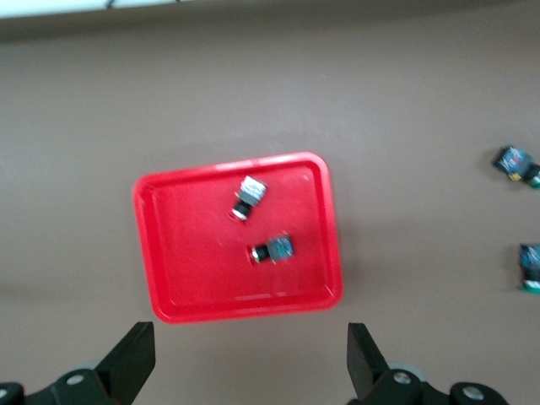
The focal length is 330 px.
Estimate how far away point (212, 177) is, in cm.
55.4
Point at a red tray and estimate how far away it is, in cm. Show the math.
Location: (203, 278)
Edge pixels: (142, 253), (335, 227)
Span in pixels = √((335 - 142)² + (253 - 227)²) = 195 px
Actual span ≈ 32.8 cm
Depth = focal length · actual span / span in pixels = 330 · 32.8 / 195 = 55.5 cm
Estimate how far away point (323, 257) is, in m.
0.56
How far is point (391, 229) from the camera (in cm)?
55.2
